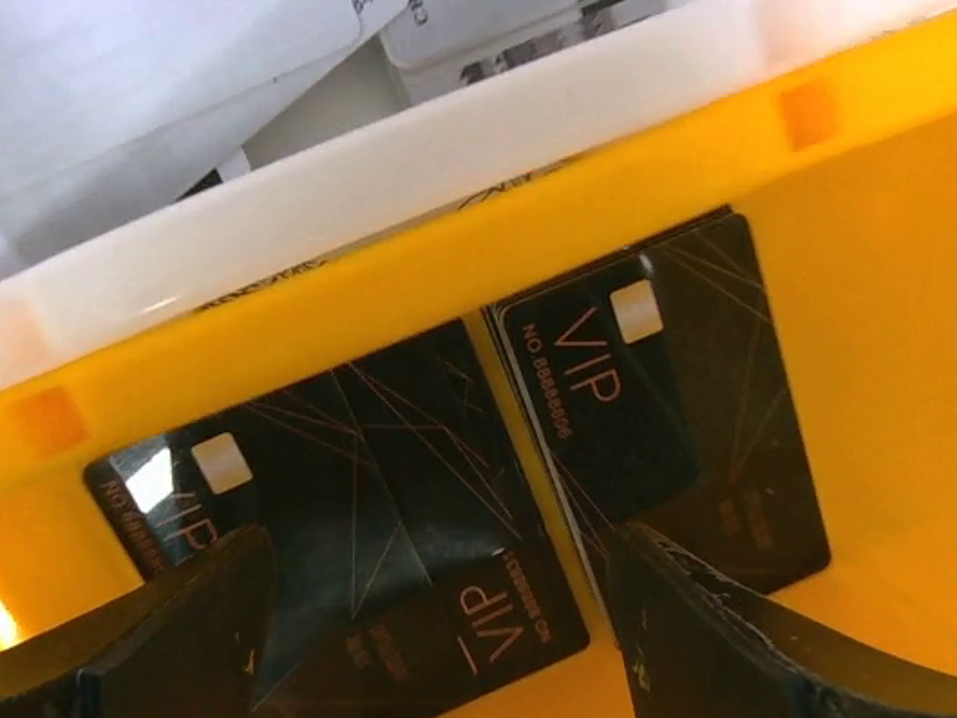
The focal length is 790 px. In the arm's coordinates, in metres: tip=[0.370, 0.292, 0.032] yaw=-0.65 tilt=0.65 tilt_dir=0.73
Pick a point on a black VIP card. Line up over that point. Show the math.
Black VIP card: pixel (641, 342)
Going straight down, the gripper lands at: (428, 509)
Offset right in the picture ~ 0.044 m
Offset up in the picture ~ 0.035 m
Picture right, in the arm's axes = (cos(yaw), sin(yaw)) = (cos(-0.65), sin(-0.65)) = (0.796, -0.605)
Picture up, in the arm's axes = (-sin(yaw), cos(yaw)) = (0.605, 0.796)
Move = offset right * picture right + offset up * picture up = 0.044 * (0.796, -0.605) + 0.035 * (0.605, 0.796) = (0.056, 0.001) m
Goal = tip + move = (0.370, 0.292) + (0.056, 0.001) = (0.426, 0.293) m
Length of the move = sqrt(0.056**2 + 0.001**2) = 0.056 m
Lined up before moving (within 0.02 m)? 0.056 >= 0.02, so no
